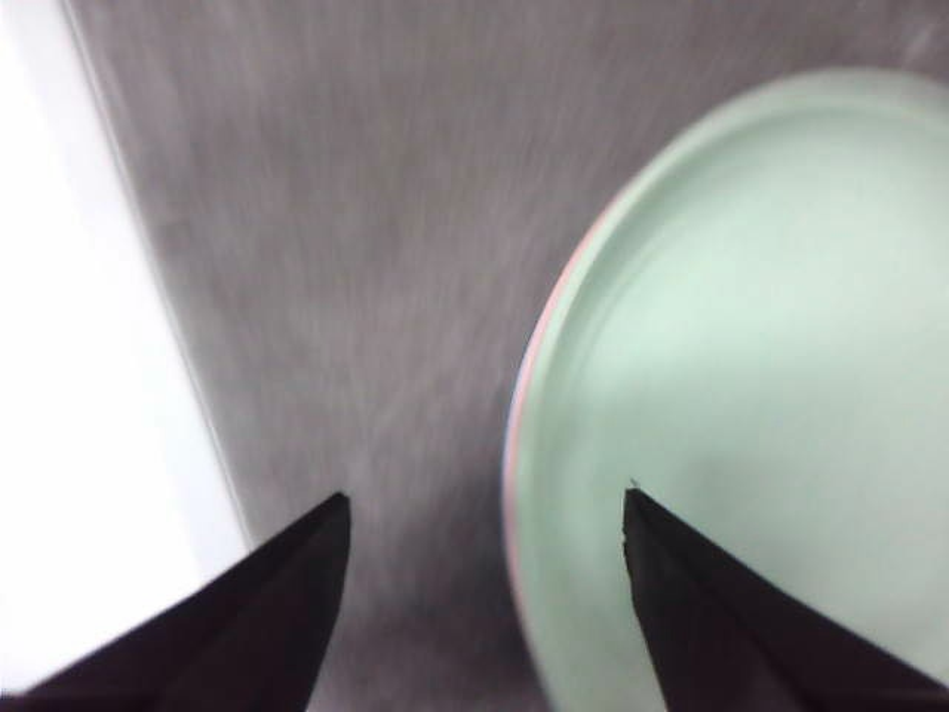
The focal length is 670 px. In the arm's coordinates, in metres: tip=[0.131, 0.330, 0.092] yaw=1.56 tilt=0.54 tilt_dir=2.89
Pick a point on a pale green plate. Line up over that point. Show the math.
Pale green plate: at (739, 349)
Spot straight below the gripper: (453, 492)
Gap right in the image ≈ 0.088 m
Gap up in the image ≈ 0.044 m
Image right, in the arm's axes = (cos(yaw), sin(yaw)) = (cos(1.56), sin(1.56)) = (0.011, 1.000)
Image up, in the arm's axes = (-sin(yaw), cos(yaw)) = (-1.000, 0.011)
Move = gap right * image right + gap up * image up = 0.088 * (0.011, 1.000) + 0.044 * (-1.000, 0.011) = (-0.043, 0.088) m
New position = tip + move = (0.131, 0.330) + (-0.043, 0.088) = (0.088, 0.418) m
Distance to move = sqrt((-0.043)^2 + 0.088^2) = 0.098 m
Already lined up (within 0.02 m)? 0.098 >= 0.02, so no
